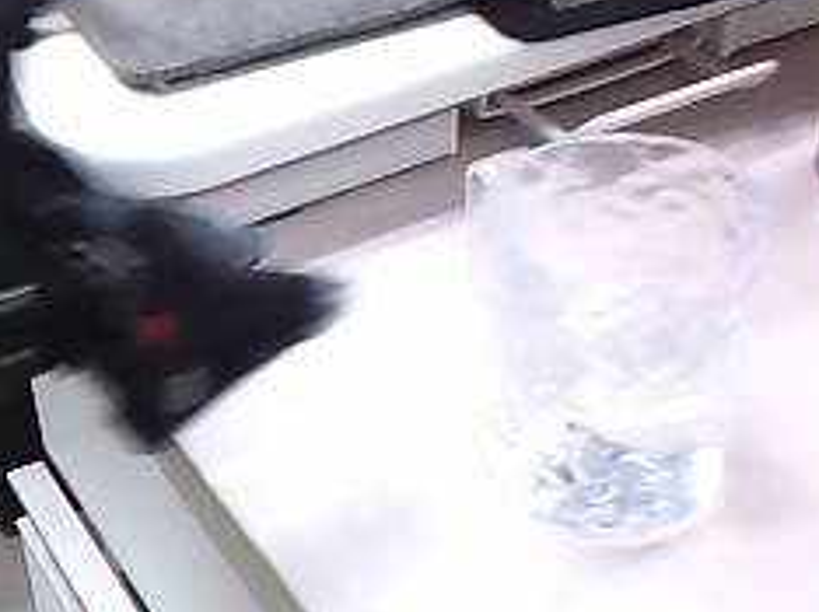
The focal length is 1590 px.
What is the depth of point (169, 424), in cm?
41.4
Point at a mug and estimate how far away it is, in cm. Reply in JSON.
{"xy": [603, 333], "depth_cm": 43.4}
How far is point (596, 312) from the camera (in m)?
0.432
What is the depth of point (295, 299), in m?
0.443
